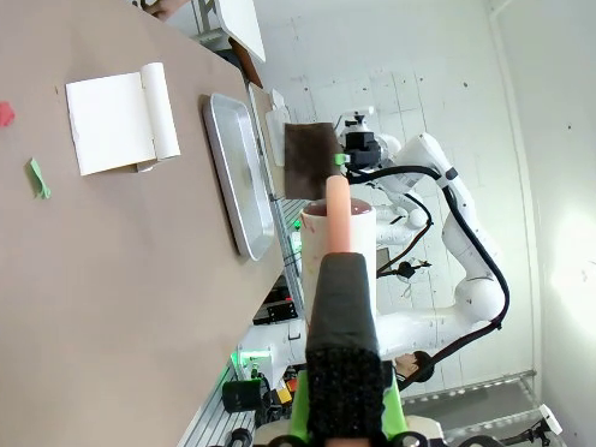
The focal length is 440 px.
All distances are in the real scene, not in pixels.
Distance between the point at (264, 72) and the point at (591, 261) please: Just about 3.19 meters.
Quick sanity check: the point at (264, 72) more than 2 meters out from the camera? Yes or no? yes
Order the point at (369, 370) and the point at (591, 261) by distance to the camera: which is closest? The point at (369, 370) is closer to the camera.
